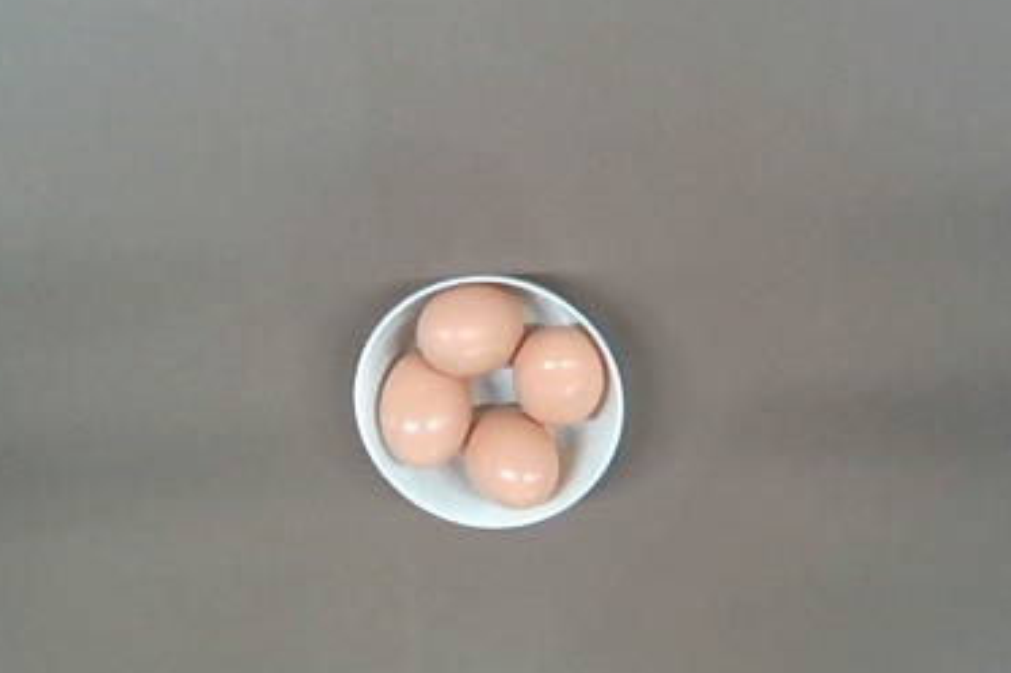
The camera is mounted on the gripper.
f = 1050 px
For the brown egg near (510, 454), the width is 4.0 cm.
Measured point to point, the bowl near (440, 489) and the brown egg near (510, 454) are 4.1 cm apart.
The camera sees the bowl at a depth of 48.4 cm.
